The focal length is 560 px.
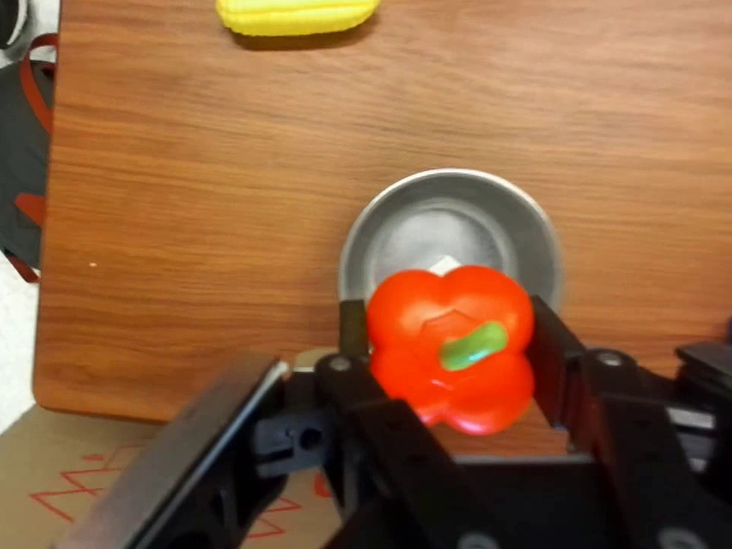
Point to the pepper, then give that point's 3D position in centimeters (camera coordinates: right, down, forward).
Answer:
(415, 380), at (1.3, 2.8, 14.9)

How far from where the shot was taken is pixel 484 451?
370 millimetres

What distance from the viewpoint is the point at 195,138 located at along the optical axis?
0.35m

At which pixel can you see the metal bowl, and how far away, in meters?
(366, 235), 0.319 meters

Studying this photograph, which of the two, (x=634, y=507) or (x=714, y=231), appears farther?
(x=714, y=231)

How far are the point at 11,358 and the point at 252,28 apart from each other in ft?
3.50

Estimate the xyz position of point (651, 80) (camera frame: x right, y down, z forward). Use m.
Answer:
(0.177, -0.120, 0.353)

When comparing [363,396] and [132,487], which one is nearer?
[132,487]

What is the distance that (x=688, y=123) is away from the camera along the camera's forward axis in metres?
0.36

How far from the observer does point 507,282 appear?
15.8 cm

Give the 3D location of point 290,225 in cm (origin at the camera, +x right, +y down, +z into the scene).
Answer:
(-4.8, -3.2, 35.7)

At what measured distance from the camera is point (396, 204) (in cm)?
32.2

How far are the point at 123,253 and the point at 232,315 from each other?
0.08 metres

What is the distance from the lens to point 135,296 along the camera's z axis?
1.181 ft

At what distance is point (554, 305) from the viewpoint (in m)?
0.32

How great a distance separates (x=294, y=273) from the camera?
1.181 ft

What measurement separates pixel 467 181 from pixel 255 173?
13.4 centimetres

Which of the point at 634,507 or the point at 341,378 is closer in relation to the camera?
the point at 634,507

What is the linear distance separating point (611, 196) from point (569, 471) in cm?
30.1
